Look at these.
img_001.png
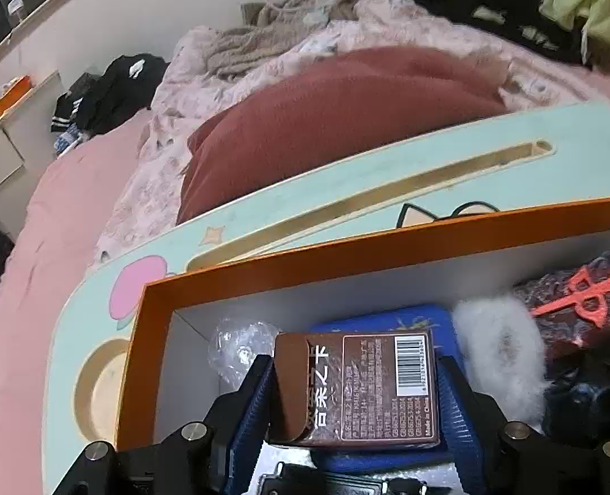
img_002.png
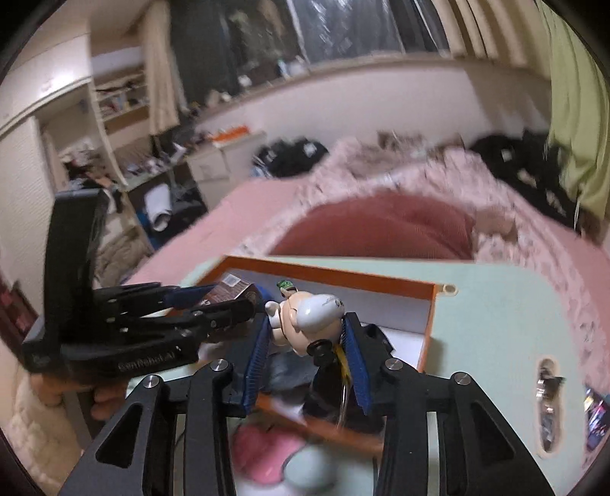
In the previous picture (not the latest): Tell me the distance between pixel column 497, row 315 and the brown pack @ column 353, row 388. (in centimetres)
Estimated: 6.0 cm.

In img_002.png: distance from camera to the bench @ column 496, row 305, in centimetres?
That's 19.1 cm.

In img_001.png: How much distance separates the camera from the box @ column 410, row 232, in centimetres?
The box @ column 410, row 232 sits about 10.8 cm away.

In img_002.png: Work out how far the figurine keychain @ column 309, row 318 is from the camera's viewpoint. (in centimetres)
Depth: 10.5 cm.

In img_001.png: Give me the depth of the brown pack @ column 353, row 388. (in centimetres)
It's about 10.1 cm away.

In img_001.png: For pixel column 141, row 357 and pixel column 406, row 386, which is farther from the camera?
Looks like pixel column 141, row 357.

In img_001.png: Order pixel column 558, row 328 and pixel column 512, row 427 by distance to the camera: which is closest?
The nearer one is pixel column 512, row 427.

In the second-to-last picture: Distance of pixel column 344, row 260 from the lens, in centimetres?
The depth is 11.9 cm.

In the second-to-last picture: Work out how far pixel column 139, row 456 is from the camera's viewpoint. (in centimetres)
Roughly 6.9 cm.

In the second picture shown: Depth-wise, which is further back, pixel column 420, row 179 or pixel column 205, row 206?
Farther: pixel column 205, row 206

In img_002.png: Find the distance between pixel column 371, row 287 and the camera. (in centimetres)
It's about 19.9 cm away.

